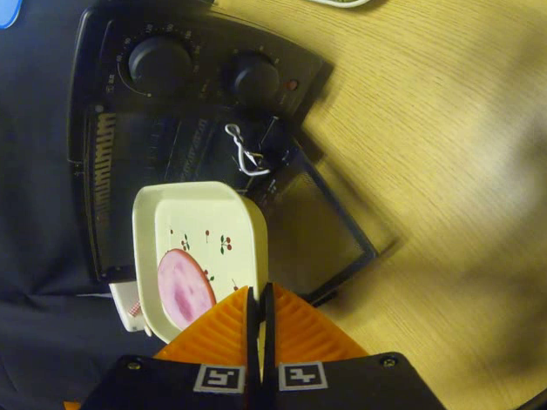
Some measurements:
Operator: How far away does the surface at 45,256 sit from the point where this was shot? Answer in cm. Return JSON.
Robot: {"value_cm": 56.3}
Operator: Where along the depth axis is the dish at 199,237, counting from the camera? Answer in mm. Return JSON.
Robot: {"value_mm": 191}
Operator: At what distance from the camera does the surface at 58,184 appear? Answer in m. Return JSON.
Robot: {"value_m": 0.489}
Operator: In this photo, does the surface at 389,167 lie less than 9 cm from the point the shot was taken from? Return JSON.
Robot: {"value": false}
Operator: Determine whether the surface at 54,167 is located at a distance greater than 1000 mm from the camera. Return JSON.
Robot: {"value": false}
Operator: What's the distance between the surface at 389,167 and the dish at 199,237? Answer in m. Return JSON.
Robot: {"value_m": 0.146}
